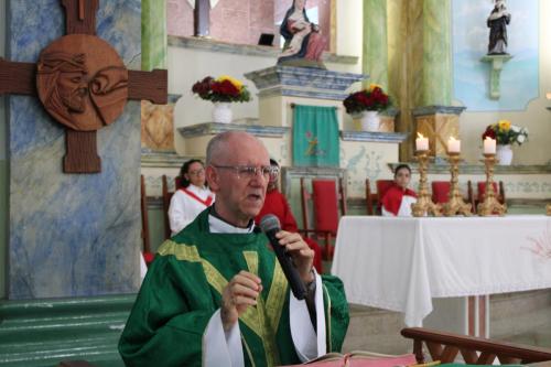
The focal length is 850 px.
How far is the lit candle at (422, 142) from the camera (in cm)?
594.5
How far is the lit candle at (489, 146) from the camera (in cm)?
604.3
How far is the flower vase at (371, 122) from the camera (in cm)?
1024.2
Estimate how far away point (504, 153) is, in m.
11.391
